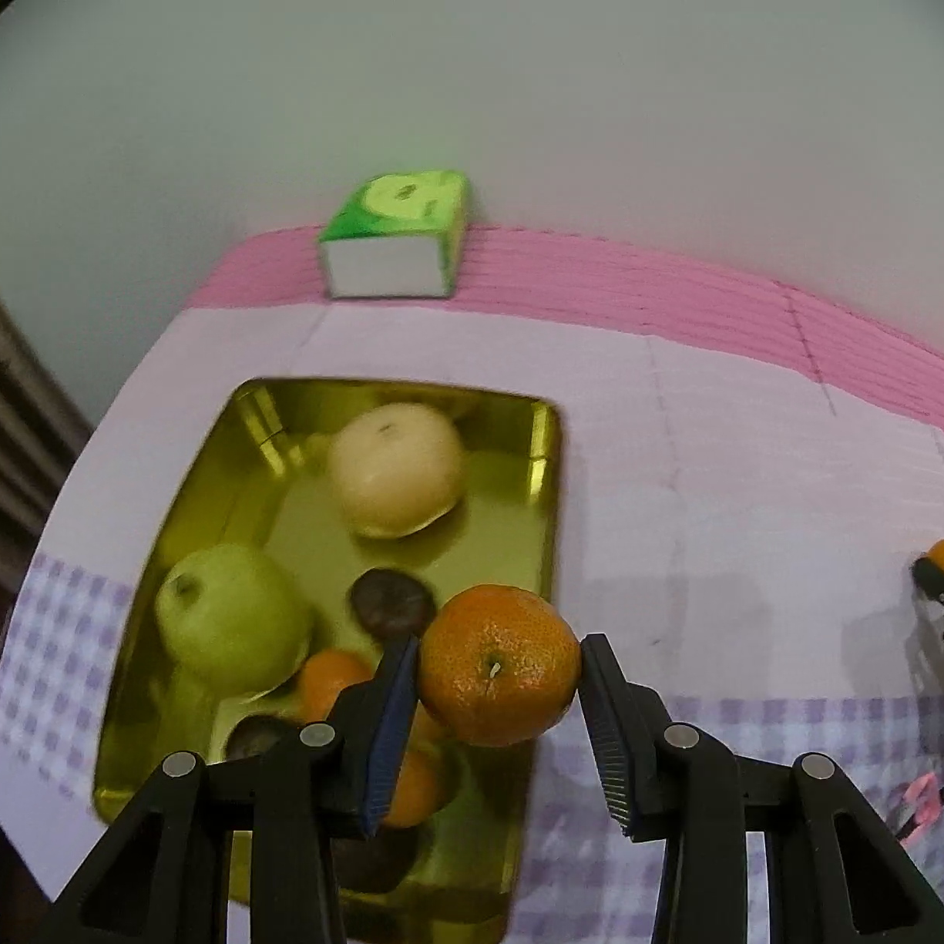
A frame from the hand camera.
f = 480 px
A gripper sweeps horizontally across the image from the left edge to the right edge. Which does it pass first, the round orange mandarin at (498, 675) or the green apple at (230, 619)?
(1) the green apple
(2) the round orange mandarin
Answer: (1)
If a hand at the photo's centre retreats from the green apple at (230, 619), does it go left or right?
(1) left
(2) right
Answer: (2)
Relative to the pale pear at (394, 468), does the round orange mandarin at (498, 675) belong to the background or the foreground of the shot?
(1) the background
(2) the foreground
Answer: (2)
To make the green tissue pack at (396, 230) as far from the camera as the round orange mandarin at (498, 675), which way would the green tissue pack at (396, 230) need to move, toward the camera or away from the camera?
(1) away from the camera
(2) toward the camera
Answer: (2)
